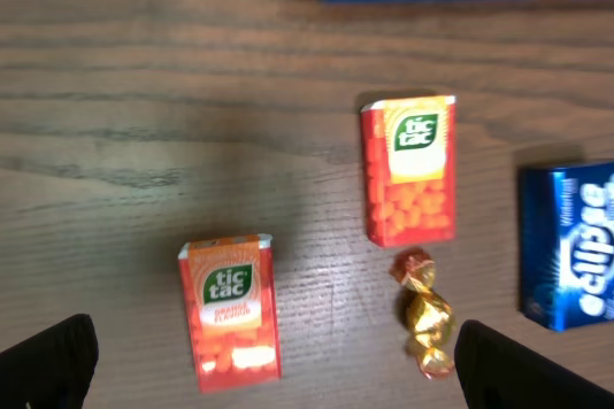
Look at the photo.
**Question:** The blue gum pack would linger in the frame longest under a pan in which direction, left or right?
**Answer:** right

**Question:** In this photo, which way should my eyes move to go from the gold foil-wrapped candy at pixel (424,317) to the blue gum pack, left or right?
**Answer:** right

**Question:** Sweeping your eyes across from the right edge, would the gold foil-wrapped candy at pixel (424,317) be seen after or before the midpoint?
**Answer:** before

